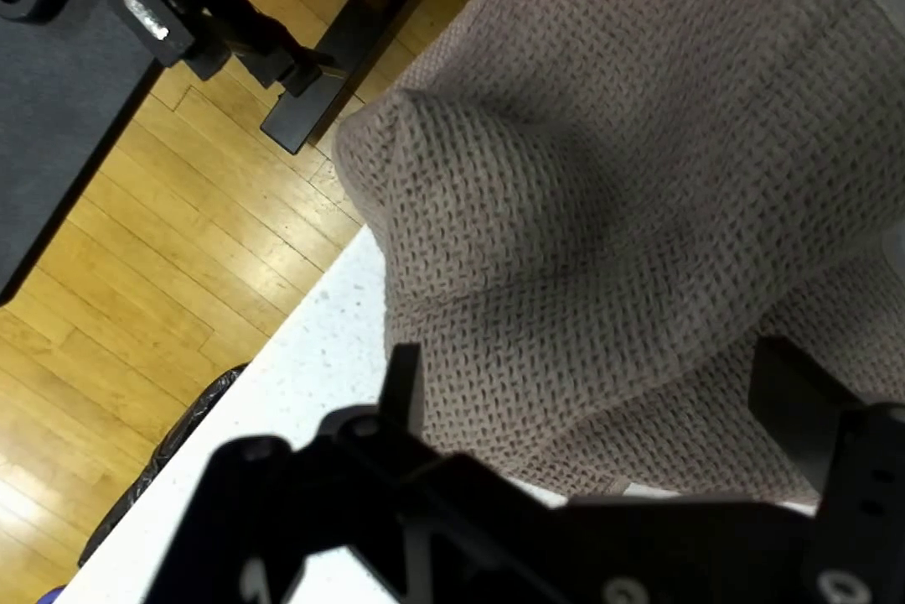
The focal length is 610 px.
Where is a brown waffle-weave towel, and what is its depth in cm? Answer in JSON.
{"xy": [534, 217], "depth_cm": 19.9}
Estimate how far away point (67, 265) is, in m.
1.139
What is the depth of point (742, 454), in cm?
22.8
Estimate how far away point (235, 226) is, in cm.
111.5
